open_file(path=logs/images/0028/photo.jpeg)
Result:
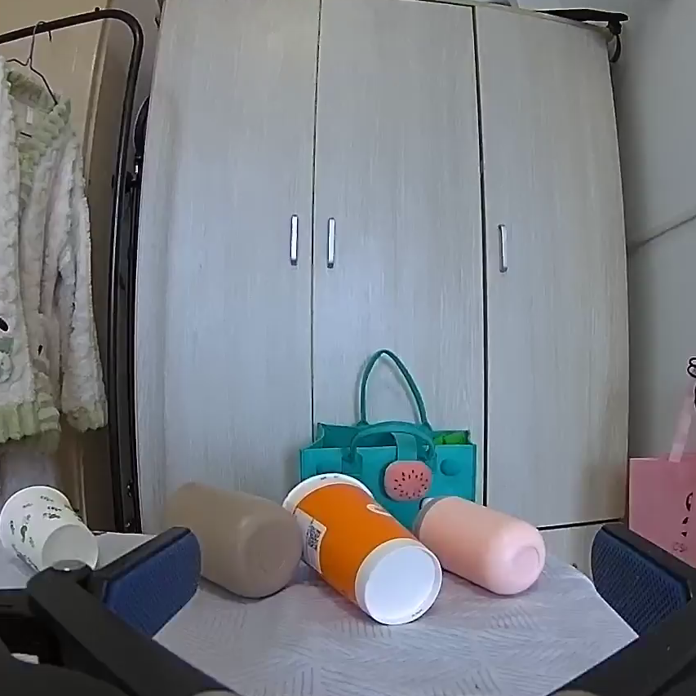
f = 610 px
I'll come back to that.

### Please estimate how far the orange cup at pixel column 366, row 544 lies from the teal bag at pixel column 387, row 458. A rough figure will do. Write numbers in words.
Five hundred ninety-three millimetres.

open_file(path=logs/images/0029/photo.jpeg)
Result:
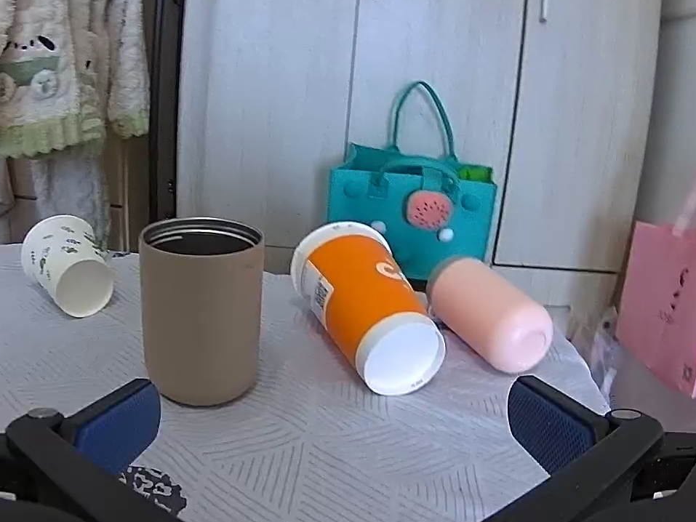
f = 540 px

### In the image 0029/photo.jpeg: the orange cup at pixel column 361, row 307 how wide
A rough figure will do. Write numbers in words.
Sixty-eight millimetres.

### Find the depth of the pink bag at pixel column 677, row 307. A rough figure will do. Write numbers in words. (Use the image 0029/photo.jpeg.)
Eight hundred twenty-three millimetres.

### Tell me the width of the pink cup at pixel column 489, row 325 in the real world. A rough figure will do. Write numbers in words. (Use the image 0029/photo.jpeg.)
Fifty-seven millimetres.

